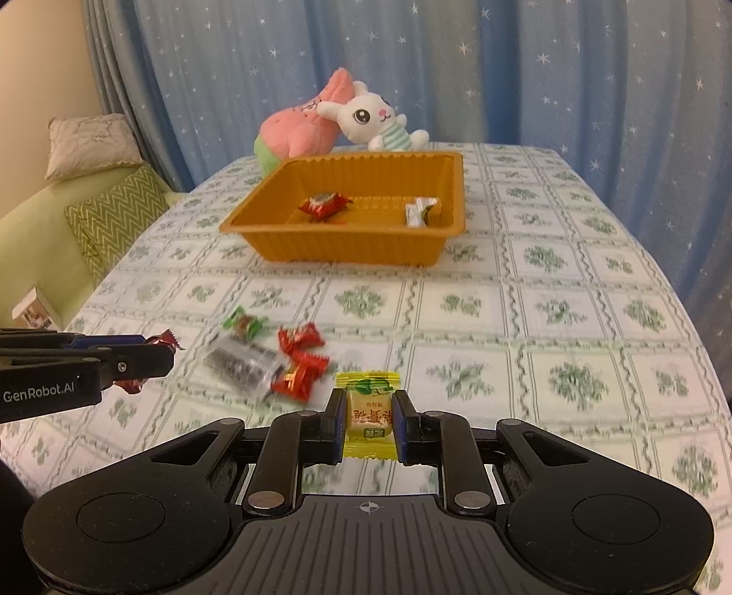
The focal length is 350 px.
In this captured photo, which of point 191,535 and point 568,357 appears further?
point 568,357

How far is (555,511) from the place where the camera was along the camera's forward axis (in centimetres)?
4.7

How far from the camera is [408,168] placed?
0.482 m

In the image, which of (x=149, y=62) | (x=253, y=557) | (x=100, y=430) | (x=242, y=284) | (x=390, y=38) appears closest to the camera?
(x=253, y=557)

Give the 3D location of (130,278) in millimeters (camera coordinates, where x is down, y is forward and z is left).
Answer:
(-33, 456, 364)

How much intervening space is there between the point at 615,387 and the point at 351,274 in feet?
0.952

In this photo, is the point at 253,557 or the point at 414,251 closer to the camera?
the point at 253,557

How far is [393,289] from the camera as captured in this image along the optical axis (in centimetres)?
36.1

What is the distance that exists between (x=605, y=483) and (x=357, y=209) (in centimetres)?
47.5

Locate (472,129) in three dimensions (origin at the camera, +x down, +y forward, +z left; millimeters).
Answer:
(-383, 707, -238)

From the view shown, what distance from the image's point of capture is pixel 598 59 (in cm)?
53.0

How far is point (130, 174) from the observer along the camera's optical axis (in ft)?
3.726

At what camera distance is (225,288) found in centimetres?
40.3

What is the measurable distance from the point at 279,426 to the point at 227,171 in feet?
2.718

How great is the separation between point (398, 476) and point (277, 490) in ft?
0.588

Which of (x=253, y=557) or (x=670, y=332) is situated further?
(x=670, y=332)

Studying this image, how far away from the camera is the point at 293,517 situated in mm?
51

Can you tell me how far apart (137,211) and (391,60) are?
1037 millimetres

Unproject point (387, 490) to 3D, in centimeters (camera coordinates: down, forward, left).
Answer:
(12.6, 20.6, -1.4)

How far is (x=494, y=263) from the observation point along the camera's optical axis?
1.229 feet

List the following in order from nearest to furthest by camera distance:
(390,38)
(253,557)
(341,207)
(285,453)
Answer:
(253,557)
(285,453)
(341,207)
(390,38)

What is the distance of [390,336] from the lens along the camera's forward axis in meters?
0.311

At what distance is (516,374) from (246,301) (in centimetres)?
28.5
